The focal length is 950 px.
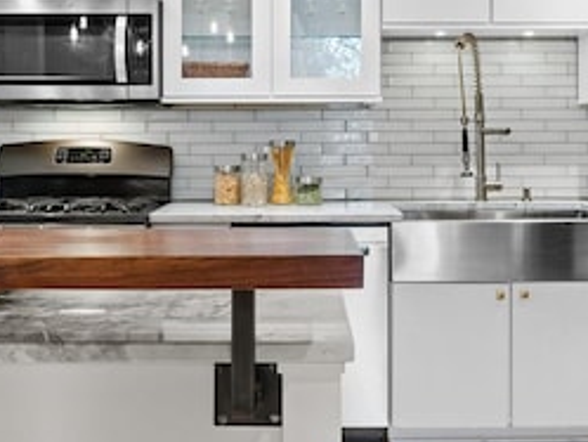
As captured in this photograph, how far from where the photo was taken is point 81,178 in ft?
13.8

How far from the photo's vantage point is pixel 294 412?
1.50 meters

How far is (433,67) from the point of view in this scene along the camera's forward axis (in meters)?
4.25

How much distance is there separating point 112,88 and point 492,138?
5.59 feet

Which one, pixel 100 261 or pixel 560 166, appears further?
pixel 560 166

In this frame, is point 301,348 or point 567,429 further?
point 567,429

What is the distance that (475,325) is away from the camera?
3.71 metres

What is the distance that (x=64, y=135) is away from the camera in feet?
13.9

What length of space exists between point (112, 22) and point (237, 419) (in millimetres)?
2666

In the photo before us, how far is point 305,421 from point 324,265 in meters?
0.35

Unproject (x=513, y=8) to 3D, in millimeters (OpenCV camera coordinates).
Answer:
(918, -889, 3886)

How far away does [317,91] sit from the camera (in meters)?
3.92

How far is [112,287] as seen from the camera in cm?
125

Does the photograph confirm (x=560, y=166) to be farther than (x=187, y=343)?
Yes

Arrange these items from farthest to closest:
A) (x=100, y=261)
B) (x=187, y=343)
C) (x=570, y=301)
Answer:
(x=570, y=301) > (x=187, y=343) > (x=100, y=261)

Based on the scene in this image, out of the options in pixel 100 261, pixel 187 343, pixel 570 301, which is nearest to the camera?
pixel 100 261

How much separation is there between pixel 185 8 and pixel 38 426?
2.62 metres

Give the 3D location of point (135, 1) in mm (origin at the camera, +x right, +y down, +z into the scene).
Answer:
(-644, -895, 3801)

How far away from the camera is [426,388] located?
12.3 feet

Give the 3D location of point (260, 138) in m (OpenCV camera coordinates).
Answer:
(-0.15, -0.38, 4.26)

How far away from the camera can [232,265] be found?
4.10 feet

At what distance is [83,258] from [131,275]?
0.07 m

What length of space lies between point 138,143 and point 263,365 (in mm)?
2858
